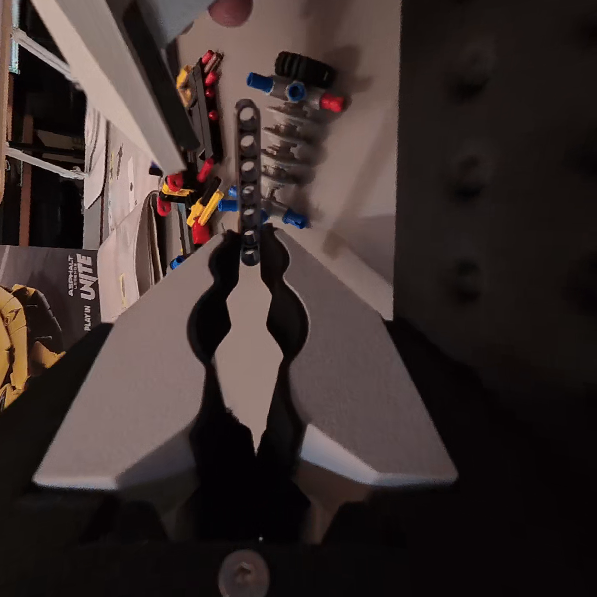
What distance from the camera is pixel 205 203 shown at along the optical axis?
229 mm

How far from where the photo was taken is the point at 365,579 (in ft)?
0.171

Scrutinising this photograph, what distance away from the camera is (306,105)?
160 millimetres

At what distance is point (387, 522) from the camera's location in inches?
2.46

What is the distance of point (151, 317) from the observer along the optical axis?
9.4 centimetres

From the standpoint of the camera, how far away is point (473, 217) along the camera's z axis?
0.293 ft

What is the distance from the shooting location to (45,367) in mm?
432

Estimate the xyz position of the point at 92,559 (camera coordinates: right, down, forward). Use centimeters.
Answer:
(-2.5, 3.2, 5.0)

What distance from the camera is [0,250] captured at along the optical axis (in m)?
0.432

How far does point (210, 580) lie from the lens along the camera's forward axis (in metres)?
0.050
